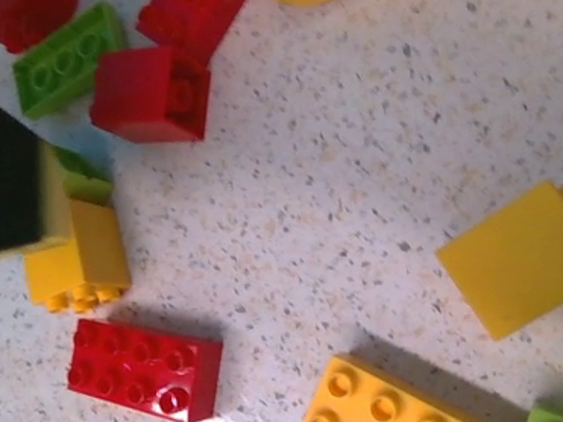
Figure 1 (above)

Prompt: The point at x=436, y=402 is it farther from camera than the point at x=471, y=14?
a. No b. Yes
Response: a

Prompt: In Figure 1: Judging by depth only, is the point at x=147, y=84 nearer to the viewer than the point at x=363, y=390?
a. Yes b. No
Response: b

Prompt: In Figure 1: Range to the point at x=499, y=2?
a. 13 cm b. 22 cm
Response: b

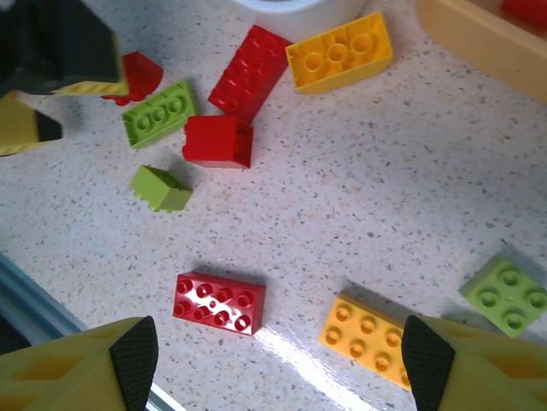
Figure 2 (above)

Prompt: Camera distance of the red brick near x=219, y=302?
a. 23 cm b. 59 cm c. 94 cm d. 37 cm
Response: a

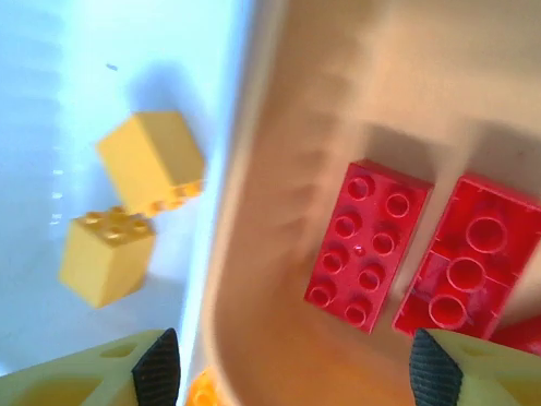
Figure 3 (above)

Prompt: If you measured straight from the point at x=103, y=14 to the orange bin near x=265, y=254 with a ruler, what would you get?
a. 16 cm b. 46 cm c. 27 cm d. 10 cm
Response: a

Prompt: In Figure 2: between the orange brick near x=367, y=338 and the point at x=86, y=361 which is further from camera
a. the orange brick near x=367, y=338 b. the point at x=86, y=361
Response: a

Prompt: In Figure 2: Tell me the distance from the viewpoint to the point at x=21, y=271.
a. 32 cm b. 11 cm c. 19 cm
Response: a

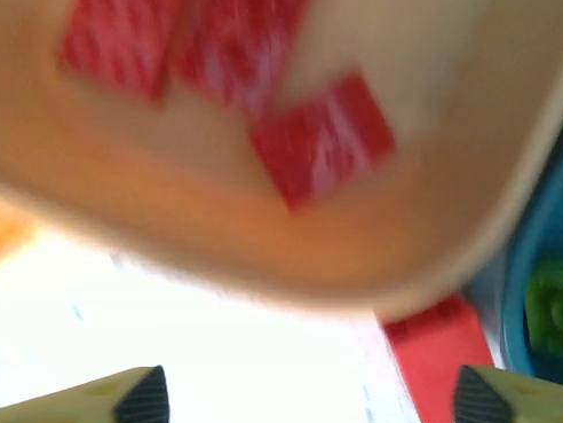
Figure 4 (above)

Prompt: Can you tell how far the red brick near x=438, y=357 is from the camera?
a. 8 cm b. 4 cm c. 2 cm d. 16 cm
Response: d

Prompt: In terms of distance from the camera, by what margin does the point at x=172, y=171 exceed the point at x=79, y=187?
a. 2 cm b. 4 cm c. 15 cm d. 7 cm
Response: b

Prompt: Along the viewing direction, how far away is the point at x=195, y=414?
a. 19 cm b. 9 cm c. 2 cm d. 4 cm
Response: a

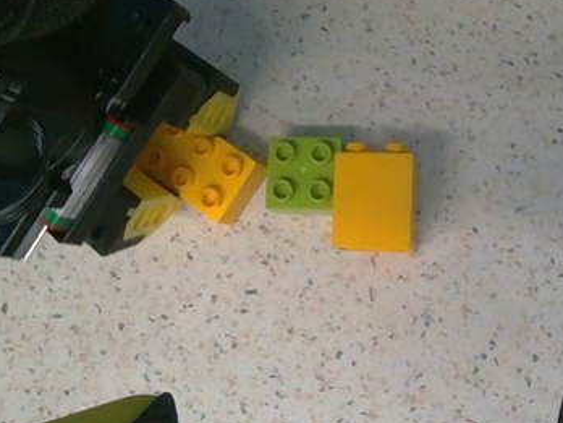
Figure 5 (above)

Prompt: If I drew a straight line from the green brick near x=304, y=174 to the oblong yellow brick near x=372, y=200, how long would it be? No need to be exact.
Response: 4 cm.

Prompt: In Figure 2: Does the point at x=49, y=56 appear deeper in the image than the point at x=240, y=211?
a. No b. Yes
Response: a

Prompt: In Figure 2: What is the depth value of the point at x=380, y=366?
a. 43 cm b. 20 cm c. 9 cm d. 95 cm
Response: b

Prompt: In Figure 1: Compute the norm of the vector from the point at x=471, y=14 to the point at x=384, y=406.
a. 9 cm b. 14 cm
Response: b

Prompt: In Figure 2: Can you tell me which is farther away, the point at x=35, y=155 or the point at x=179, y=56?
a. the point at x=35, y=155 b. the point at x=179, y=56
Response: a

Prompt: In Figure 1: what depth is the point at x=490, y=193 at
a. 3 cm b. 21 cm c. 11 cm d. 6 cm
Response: b

